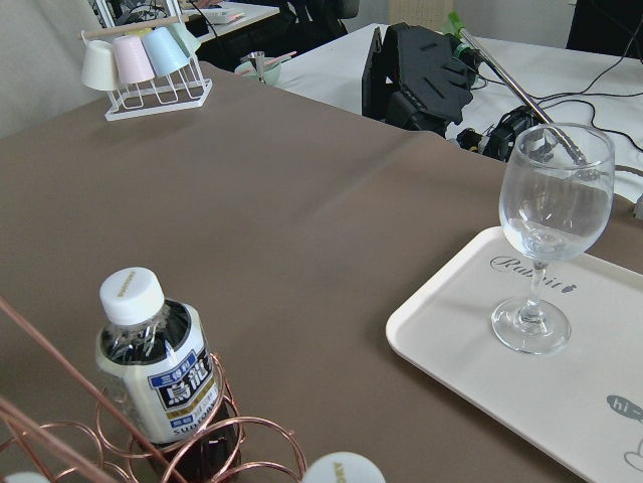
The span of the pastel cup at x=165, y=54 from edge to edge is 6 centimetres.
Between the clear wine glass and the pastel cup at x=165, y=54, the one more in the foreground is the clear wine glass.
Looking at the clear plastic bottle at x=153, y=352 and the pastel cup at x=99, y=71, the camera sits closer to the clear plastic bottle.
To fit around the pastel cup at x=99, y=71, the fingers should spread 7 centimetres.
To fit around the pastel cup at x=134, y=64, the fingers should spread 6 centimetres.
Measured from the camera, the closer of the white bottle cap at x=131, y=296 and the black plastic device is the white bottle cap.
